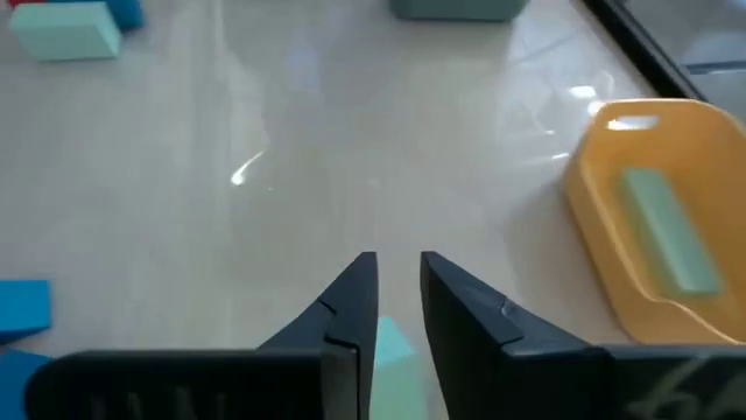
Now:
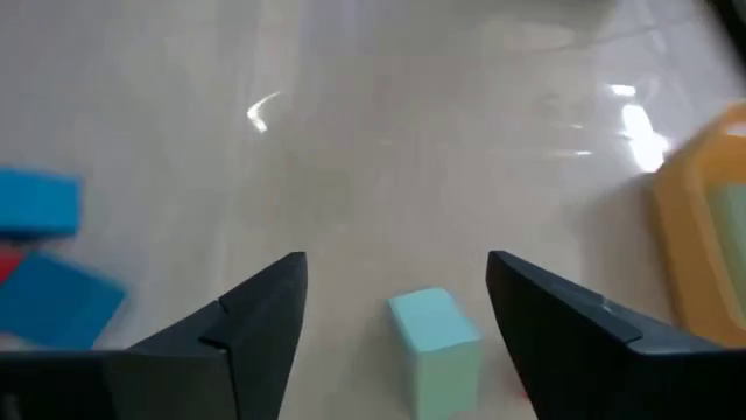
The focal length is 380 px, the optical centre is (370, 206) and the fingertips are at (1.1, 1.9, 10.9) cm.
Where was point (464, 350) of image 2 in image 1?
[406, 365]
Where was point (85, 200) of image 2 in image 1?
[57, 295]
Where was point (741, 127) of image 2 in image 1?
[619, 120]
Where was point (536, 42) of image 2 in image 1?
[454, 76]
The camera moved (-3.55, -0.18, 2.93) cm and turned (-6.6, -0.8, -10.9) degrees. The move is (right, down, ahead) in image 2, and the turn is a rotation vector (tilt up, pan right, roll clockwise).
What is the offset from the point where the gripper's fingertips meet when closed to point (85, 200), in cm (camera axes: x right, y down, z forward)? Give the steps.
Same point in image 1: (57, 295)
Lens distortion: small, but there's too little parallax to triangulate reliably
Depth: about 18.2 cm
Right of the camera: about -13.8 cm
Down from the camera: about -0.3 cm
Offset = (right, down, depth) - fingertips = (-13.8, -0.3, 18.2) - (1.1, 1.9, 10.9) = (-14.9, -2.2, 7.3) cm
Would the fingertips close on that exact spot? no
